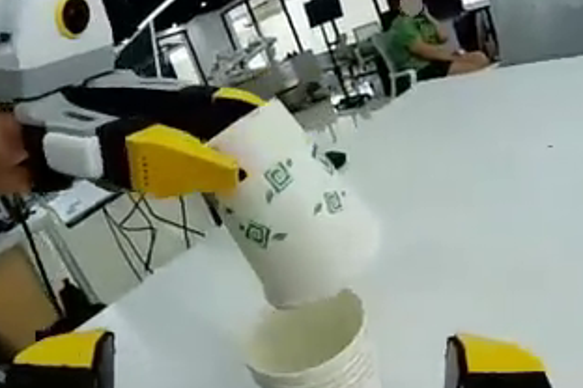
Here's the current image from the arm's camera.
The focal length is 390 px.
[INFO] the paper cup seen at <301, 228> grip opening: 55mm
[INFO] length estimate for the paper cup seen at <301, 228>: 86mm
